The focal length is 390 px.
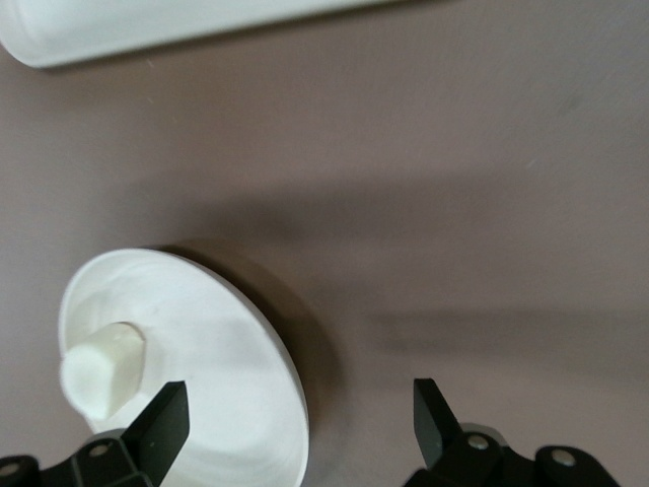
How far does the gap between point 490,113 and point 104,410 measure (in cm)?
26.9

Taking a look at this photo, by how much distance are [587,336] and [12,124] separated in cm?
37.4

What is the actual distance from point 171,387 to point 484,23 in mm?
184

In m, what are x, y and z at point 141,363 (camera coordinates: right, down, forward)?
(-0.128, 0.082, 0.268)

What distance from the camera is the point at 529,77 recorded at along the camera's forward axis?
0.504ft

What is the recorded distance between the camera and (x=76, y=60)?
23.5 centimetres

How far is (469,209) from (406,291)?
0.168ft

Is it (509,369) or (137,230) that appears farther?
(137,230)

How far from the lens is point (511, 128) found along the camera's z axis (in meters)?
0.161

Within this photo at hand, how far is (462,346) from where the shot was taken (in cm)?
19.5

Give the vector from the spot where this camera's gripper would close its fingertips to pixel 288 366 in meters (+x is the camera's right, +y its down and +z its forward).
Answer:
(-0.010, 0.006, 0.047)

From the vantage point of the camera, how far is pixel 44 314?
1.059ft

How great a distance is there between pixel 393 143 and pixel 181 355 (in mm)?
190

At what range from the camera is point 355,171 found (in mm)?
192

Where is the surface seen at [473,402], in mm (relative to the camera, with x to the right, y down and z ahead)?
(75, 81, 201)

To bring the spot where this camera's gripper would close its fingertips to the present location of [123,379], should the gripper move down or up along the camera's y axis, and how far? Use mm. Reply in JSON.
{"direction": "down", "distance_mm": 27}

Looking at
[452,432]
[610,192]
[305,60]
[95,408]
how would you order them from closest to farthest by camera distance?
[452,432] < [610,192] < [305,60] < [95,408]

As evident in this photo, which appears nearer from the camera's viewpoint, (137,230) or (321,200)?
(321,200)

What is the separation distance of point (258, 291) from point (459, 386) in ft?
0.403

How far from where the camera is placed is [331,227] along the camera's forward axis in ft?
0.673

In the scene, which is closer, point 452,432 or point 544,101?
point 452,432

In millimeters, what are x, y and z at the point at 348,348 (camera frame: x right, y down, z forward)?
(12, 58, 221)

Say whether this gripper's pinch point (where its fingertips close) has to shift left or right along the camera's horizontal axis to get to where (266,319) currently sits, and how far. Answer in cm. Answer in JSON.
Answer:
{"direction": "left", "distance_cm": 2.3}

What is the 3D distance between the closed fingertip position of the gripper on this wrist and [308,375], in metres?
0.076

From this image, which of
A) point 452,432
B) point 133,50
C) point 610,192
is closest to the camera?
point 452,432

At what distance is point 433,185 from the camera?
17.9 centimetres

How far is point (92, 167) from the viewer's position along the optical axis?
258 mm
